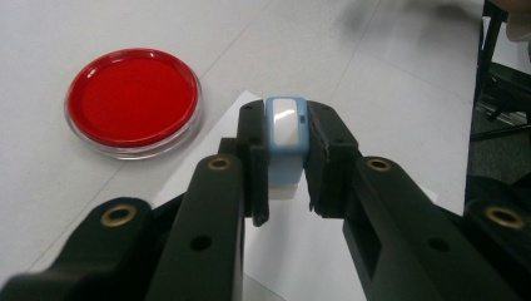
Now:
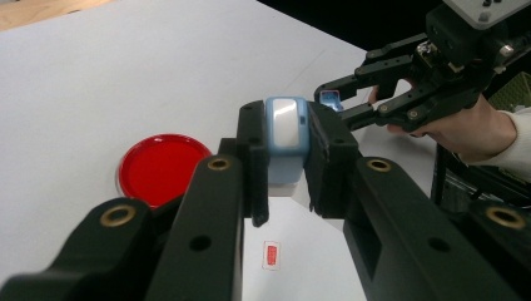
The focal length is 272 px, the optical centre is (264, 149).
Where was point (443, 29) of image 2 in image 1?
moved
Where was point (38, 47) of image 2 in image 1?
out of view
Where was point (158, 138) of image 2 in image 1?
[117, 58]
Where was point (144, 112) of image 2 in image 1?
[100, 28]
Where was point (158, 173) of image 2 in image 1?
[122, 101]
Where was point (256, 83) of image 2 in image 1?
out of view
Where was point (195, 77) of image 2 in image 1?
out of view
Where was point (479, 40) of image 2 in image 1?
out of view
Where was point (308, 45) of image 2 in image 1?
out of view
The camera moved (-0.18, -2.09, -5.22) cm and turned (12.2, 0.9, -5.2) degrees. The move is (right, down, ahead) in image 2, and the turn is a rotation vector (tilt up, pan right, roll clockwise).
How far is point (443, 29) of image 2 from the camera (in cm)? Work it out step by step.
Match in image 1: it moved, so can't triangulate
Depth ≈ 19.3 cm
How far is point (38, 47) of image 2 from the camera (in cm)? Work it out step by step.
Match in image 1: out of view, so can't triangulate
Depth ≈ 30.8 cm
